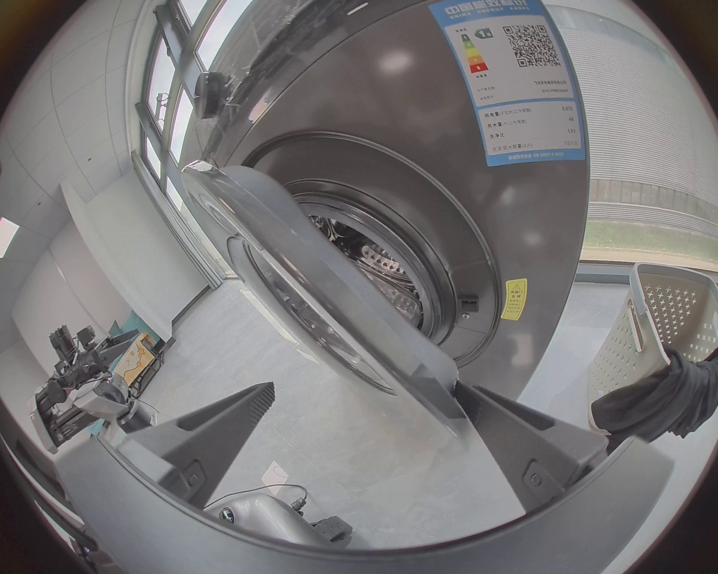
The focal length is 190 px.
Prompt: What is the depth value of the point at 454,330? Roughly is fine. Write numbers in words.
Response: twenty-three centimetres

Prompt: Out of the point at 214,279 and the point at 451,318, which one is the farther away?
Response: the point at 214,279

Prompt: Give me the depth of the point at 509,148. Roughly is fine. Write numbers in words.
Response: eight centimetres

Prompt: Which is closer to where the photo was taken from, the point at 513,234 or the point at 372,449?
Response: the point at 513,234

